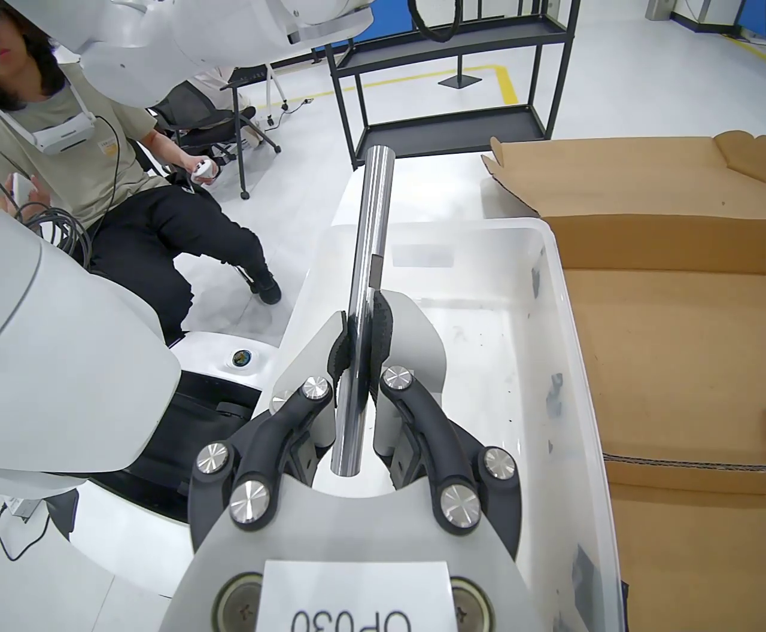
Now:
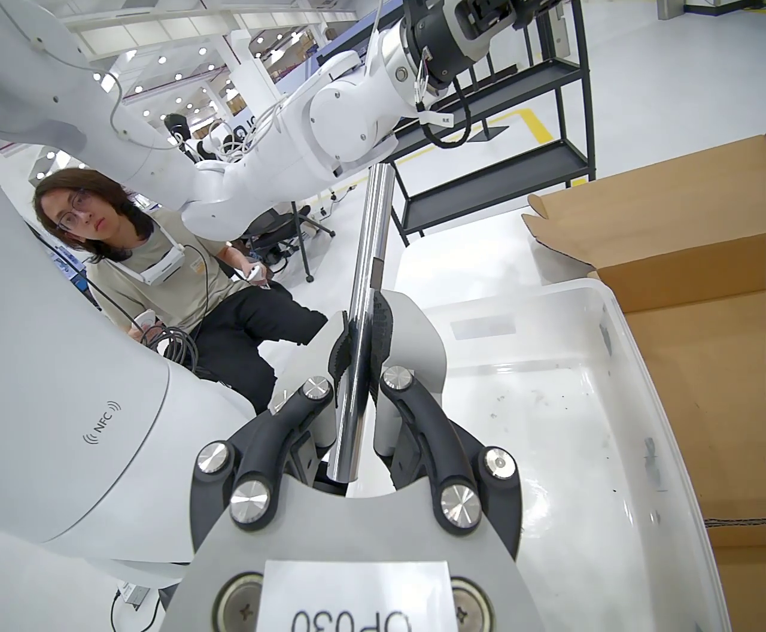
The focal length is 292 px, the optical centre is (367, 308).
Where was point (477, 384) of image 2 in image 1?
hidden
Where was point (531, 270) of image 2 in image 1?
[477, 212]
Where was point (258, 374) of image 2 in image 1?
[171, 288]
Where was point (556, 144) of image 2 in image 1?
[521, 108]
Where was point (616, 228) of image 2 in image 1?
[563, 187]
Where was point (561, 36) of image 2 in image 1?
out of view
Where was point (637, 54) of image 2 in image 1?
[616, 44]
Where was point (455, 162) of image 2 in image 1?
[421, 101]
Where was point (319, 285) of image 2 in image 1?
[256, 204]
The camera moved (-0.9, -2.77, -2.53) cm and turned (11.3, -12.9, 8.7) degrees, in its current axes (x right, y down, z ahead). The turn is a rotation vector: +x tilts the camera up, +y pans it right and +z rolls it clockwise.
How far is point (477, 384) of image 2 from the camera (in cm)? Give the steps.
Match in image 1: hidden, so can't triangulate
Depth ≈ 32.0 cm
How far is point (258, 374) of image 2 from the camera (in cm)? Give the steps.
Match in image 1: (171, 288)
Lens distortion: small
With the camera's turn undone = (171, 288) rotated by (-11.3, 12.9, -8.7) degrees = (256, 367)
Shift in y = 367 - 374 = -7 px, too small to triangulate
Depth ≈ 91.3 cm
